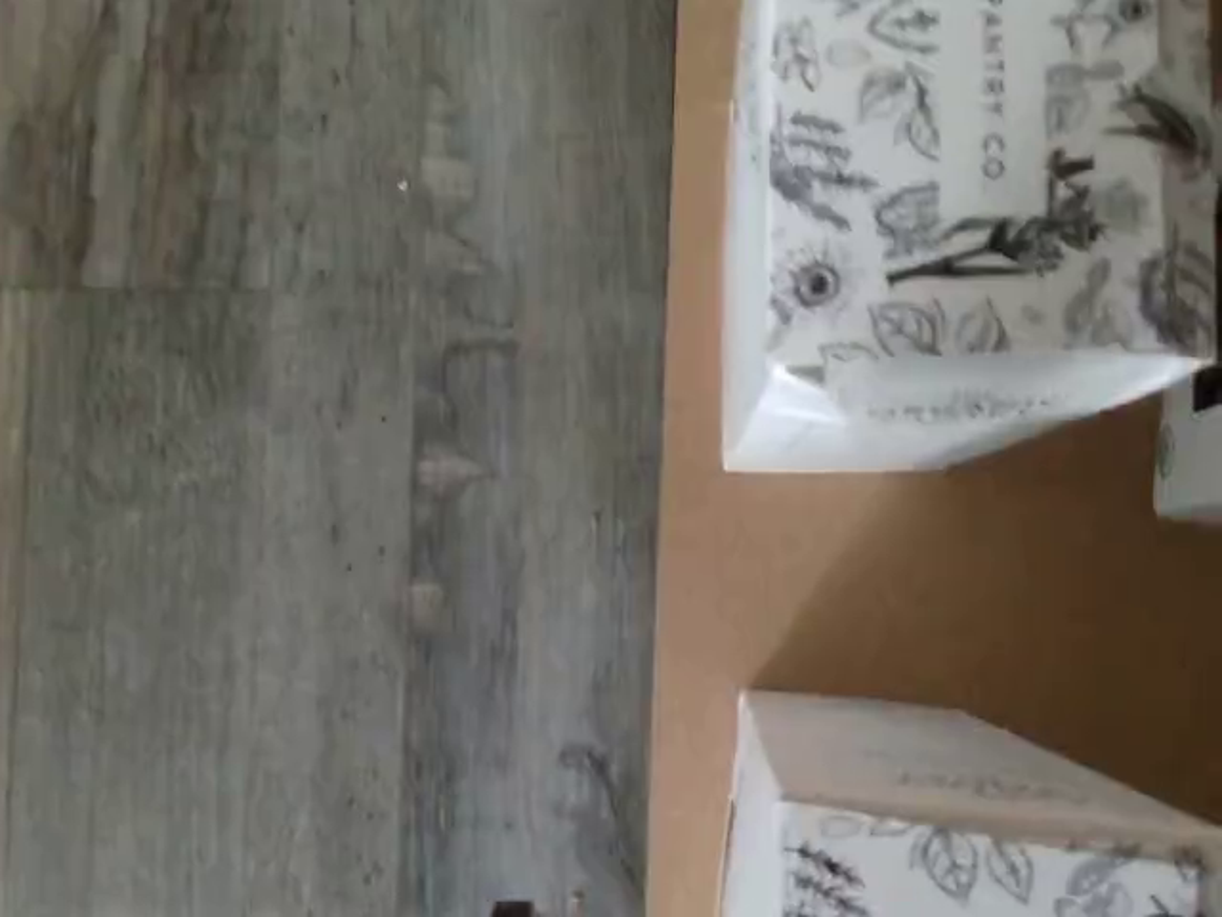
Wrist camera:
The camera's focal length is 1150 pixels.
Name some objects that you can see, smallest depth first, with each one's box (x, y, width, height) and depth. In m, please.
white patterned box: [722, 692, 500, 225]; 0.162 m
white patterned box: [724, 0, 492, 470]; 0.164 m
brown cardboard sheet: [647, 0, 575, 917]; 0.340 m

